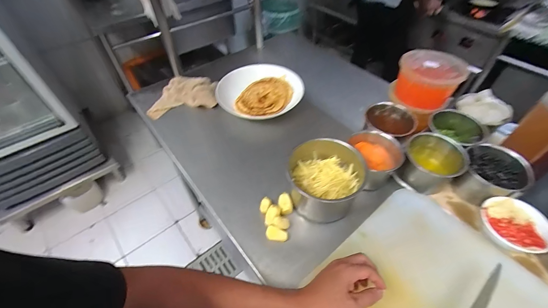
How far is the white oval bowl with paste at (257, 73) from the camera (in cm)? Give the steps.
Endpoints: (214, 93), (305, 89)
True size ≈ 27.5 cm
Size in the image = sqrt((305 - 214)^2 + (93 - 89)^2) = 91 px
Focal length ≈ 260 px
Depth = focal length * true size / size in the image = 260 * 27.5 / 91 = 78.6 cm
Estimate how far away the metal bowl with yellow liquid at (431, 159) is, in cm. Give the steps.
Endpoints: (404, 145), (467, 169)
True size ≈ 14.9 cm
Size in the image = sqrt((467 - 404)^2 + (169 - 145)^2) = 67 px
Depth = focal length * true size / size in the image = 260 * 14.9 / 67 = 57.8 cm
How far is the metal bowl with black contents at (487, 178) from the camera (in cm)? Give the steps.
Endpoints: (452, 180), (534, 180)
True size ≈ 17.7 cm
Size in the image = 534 - 452 = 82 px
Depth = focal length * true size / size in the image = 260 * 17.7 / 82 = 56.1 cm
